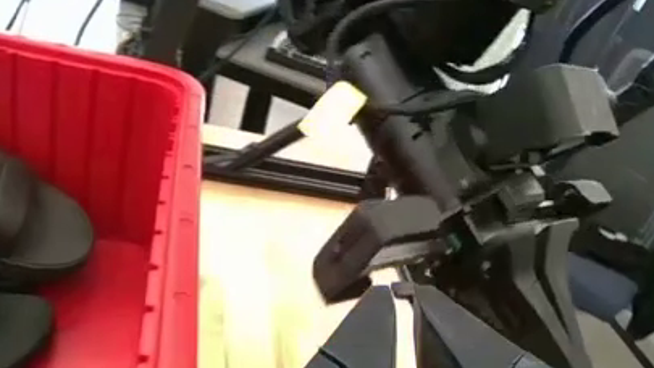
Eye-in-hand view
Which one is more in the foreground, the point at (52, 302) or the point at (535, 79)?
A: the point at (52, 302)
B: the point at (535, 79)
Answer: B
What distance separates the point at (283, 173) from the point at (121, 194)?
A: 12.2 in
B: 3.7 in
C: 2.1 in
D: 6.8 in
Answer: A
What distance separates the point at (121, 194) from the camera?
A: 8.7 in
B: 13.5 in
C: 21.2 in
Answer: C
Is the point at (417, 189) less than 22 in away from where the picture was taken?
A: Yes
B: No
Answer: A
